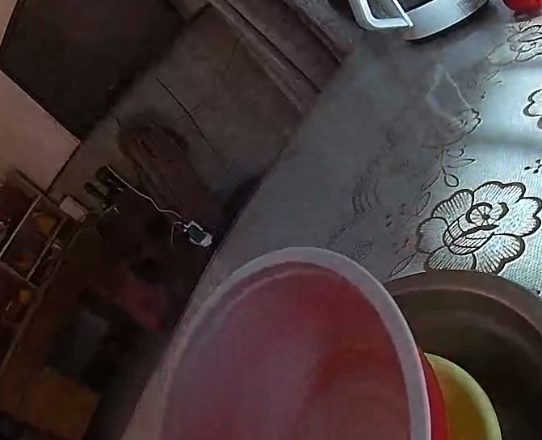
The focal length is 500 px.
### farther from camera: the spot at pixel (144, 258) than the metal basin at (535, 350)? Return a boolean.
true

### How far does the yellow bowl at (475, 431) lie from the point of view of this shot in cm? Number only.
15.2

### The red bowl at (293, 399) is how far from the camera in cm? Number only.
17.4

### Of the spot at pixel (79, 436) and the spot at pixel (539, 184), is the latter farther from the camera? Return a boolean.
false

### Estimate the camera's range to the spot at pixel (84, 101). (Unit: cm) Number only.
198.5

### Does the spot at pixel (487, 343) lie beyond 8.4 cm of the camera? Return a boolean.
true

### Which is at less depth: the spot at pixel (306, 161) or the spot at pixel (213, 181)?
spot at pixel (306, 161)

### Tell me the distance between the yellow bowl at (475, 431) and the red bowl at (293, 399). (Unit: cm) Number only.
6.8

